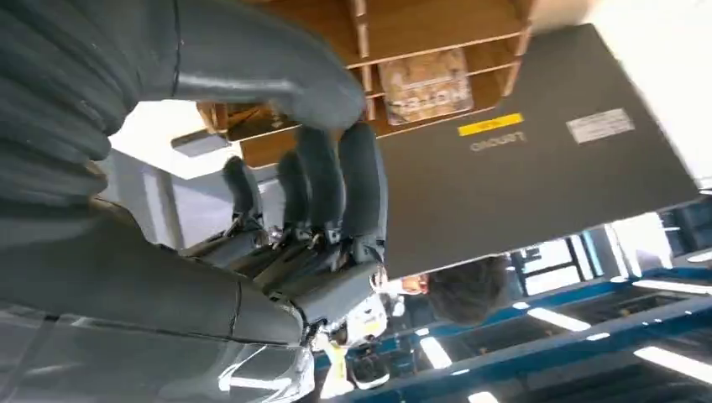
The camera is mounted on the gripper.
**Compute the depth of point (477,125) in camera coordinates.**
About 0.416 meters

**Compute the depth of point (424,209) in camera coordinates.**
About 0.390 meters

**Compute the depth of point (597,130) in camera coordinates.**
About 0.402 meters

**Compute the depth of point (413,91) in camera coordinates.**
About 0.235 meters

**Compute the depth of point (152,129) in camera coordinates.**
About 0.480 meters

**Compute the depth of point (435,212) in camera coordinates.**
About 0.387 meters

